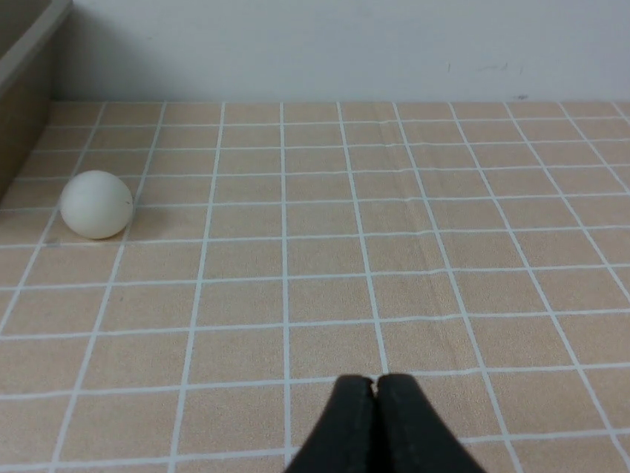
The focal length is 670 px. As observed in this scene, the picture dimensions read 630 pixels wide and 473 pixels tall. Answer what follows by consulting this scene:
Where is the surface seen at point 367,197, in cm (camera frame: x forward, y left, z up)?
(45.1, -3.5, 2.6)

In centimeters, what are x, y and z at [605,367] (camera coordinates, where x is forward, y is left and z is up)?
(32.3, -14.3, -6.5)

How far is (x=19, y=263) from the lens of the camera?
402 mm

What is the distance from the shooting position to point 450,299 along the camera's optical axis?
36.7 centimetres

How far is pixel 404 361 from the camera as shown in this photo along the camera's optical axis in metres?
0.331

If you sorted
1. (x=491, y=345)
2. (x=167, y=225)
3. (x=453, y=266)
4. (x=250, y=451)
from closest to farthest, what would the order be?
(x=250, y=451) → (x=491, y=345) → (x=453, y=266) → (x=167, y=225)

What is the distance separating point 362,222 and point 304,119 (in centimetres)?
15.4

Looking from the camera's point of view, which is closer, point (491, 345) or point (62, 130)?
point (491, 345)

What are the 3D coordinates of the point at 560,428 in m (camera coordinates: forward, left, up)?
(0.295, -0.110, -0.086)

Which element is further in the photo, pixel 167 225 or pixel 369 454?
pixel 167 225

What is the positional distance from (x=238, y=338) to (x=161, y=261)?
84mm

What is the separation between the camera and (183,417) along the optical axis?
30.7 cm

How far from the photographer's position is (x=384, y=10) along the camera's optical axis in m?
0.529

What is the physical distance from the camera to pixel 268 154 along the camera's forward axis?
505 millimetres

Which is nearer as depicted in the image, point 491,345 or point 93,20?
point 491,345

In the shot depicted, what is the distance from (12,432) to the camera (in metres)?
0.304

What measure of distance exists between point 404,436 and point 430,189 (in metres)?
0.378

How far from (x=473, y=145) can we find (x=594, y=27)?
0.467 feet

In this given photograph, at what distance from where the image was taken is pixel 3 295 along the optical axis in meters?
0.380

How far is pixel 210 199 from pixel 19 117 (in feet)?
0.439

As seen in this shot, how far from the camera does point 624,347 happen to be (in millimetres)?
334

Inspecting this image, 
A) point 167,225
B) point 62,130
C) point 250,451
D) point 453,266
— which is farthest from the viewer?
point 62,130

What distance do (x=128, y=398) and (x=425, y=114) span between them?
1.119 ft
